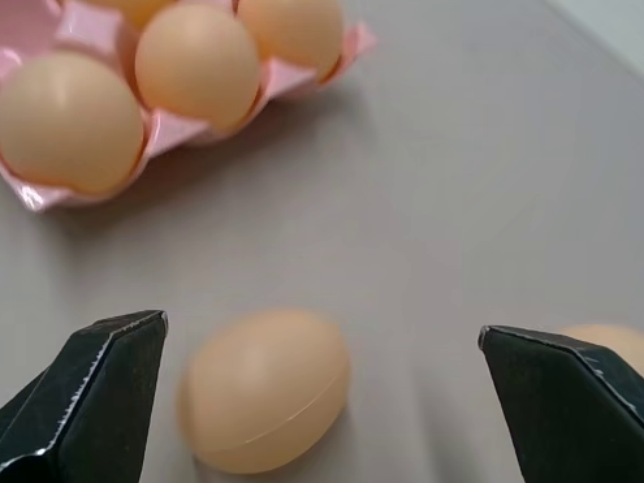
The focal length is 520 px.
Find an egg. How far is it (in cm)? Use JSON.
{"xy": [262, 393], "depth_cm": 11.4}
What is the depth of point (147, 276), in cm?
15.5
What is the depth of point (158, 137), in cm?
15.0
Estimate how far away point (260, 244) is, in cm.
16.8
